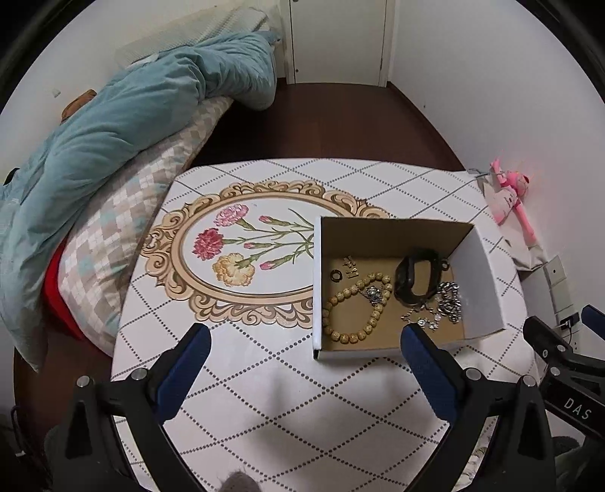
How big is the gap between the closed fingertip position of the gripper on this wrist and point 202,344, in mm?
59

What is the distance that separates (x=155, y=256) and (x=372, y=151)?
113.6 centimetres

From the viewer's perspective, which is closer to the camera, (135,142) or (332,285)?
(332,285)

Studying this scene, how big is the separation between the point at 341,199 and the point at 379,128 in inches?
48.14

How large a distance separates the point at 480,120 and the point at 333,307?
1.11 meters

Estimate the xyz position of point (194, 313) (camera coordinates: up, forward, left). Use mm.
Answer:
(-63, 237, 125)

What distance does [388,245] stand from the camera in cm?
24.2

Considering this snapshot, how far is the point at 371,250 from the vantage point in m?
0.25

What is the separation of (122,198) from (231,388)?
36.1 cm

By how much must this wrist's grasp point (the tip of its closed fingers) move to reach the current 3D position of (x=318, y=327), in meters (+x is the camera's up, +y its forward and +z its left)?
(-0.014, 0.027, -0.010)

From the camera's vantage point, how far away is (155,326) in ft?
0.75

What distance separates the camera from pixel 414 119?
1327 millimetres

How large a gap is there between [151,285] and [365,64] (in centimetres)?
227.3

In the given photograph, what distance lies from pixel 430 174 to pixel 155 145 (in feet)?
1.87

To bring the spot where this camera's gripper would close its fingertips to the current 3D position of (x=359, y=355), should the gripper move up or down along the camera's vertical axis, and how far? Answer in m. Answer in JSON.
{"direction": "down", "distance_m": 0.048}

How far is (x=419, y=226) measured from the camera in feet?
0.70

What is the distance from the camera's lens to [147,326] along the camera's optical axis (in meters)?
0.23

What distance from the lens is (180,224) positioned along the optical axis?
304mm

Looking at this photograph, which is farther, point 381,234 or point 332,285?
point 332,285

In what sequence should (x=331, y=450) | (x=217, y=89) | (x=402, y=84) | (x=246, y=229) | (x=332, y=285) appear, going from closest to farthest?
(x=331, y=450) → (x=332, y=285) → (x=246, y=229) → (x=217, y=89) → (x=402, y=84)

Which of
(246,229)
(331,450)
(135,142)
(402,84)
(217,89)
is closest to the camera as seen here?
(331,450)

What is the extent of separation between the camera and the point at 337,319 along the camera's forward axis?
0.23 m

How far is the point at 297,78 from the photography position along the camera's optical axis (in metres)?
1.66

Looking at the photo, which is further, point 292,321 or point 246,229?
point 246,229

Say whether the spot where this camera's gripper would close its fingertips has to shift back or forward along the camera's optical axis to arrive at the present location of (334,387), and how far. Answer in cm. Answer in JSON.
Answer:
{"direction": "forward", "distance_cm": 6.6}

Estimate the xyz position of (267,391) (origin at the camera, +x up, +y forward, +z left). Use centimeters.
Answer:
(-12.9, 19.6, 3.6)

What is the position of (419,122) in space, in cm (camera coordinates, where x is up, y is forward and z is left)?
(94.9, 128.2, -80.7)
